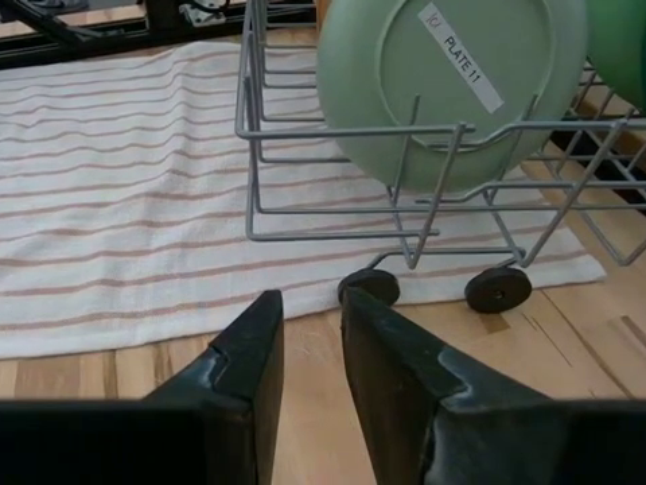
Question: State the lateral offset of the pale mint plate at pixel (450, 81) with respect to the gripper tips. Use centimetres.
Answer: About 11 cm to the right, I think.

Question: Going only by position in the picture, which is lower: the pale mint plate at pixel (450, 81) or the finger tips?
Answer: The finger tips are lower in the picture.

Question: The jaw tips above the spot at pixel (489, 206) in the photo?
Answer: No.

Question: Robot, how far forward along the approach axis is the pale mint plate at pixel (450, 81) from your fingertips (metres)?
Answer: Roughly 0.23 m ahead of the tips.

